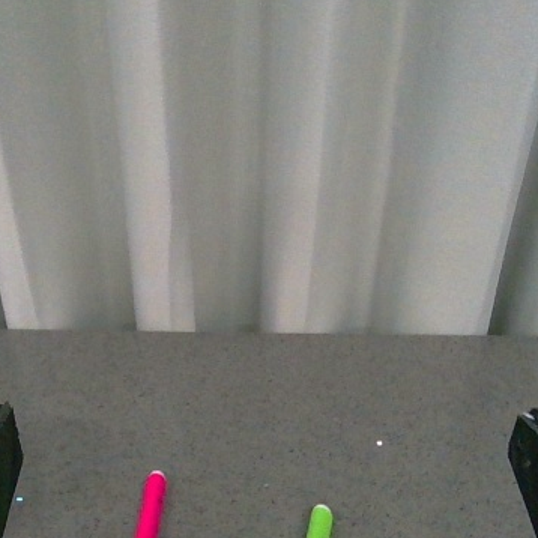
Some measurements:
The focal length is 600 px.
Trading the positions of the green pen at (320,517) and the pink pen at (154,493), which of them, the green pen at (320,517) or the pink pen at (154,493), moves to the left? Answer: The green pen
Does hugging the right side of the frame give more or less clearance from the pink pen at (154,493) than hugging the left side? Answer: More
